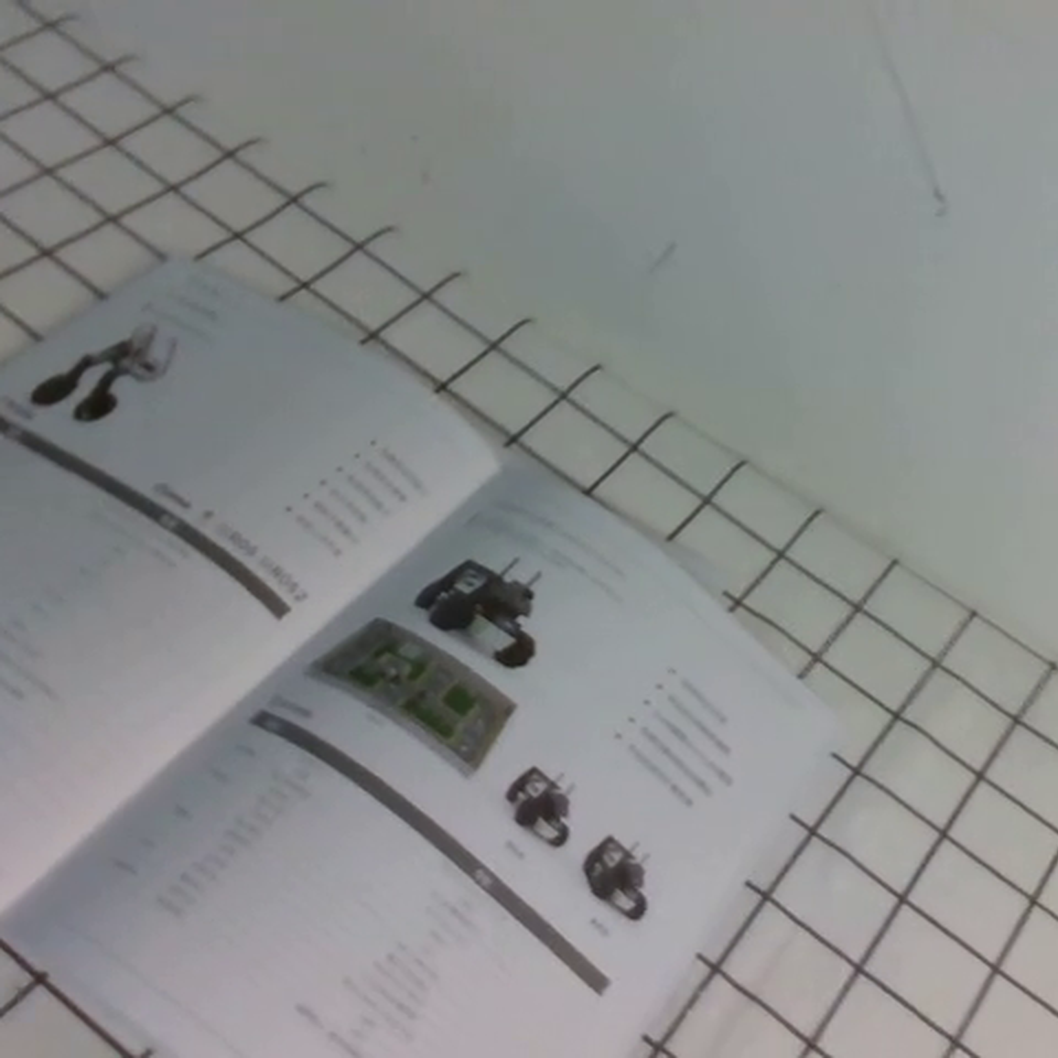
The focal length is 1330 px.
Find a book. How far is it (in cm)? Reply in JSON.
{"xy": [393, 761], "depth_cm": 52.9}
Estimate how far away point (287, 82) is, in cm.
68.1
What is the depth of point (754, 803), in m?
0.583
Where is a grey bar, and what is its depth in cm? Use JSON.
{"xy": [267, 721], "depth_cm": 52.9}
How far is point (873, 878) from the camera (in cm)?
58.1
